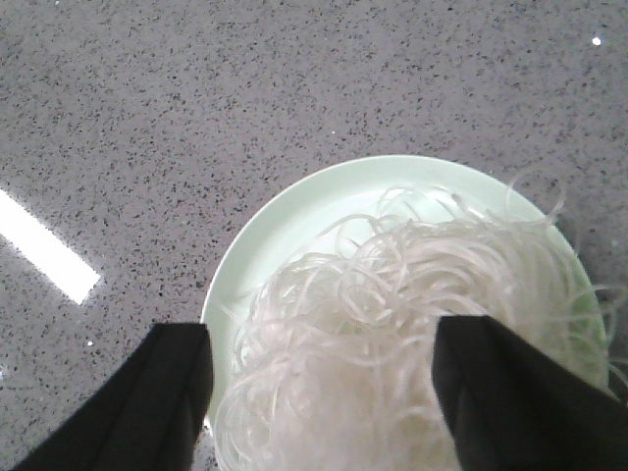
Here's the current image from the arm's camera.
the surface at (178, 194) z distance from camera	30.0cm
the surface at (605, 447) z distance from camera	7.4cm
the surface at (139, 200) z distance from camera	30.5cm
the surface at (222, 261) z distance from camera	25.1cm
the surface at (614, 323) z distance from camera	21.1cm
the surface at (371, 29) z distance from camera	30.7cm
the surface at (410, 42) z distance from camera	29.6cm
